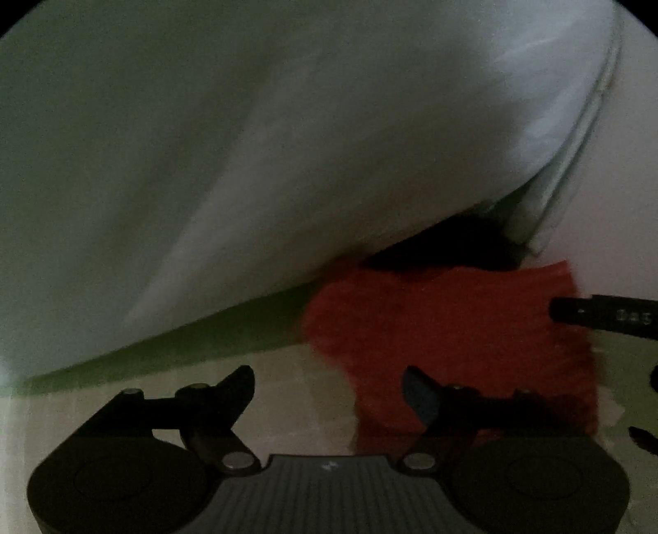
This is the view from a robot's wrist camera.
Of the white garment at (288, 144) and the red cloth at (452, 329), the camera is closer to the white garment.
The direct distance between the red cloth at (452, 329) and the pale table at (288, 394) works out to 5.6 inches.
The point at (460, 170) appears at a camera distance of 7.4 inches.
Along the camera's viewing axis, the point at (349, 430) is 8.8 inches out.
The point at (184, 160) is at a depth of 5.0 inches.
